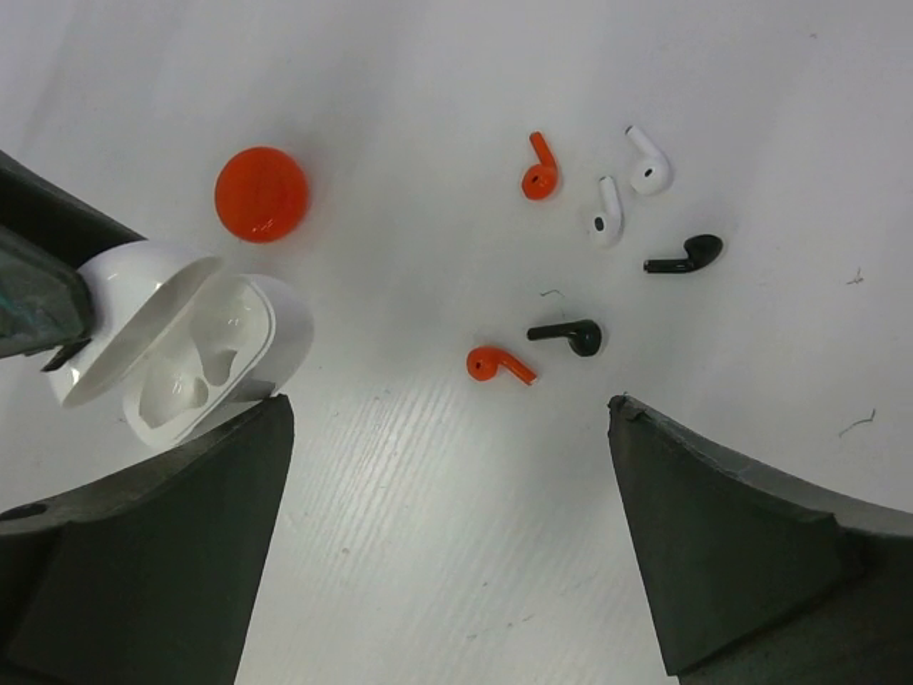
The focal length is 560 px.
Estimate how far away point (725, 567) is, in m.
0.086
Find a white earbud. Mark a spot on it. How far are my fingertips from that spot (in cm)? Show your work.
Where the fingertips would meet: pixel (449, 407), depth ≈ 14.9 cm
White earbud: pixel (651, 177), depth ≈ 24.5 cm
Forward = object depth − fingertip depth = 24.5 − 14.9 = 9.6 cm
Right of the fingertips ≈ 8.8 cm
Down from the fingertips ≈ -9.0 cm
Distance = √(forward² + right² + down²) = √(9.6² + 8.8² + (-9.0)²) = 15.8 cm
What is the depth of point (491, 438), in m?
0.258
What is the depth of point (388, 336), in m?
0.273
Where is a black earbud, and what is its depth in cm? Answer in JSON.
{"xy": [702, 249], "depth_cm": 23.3}
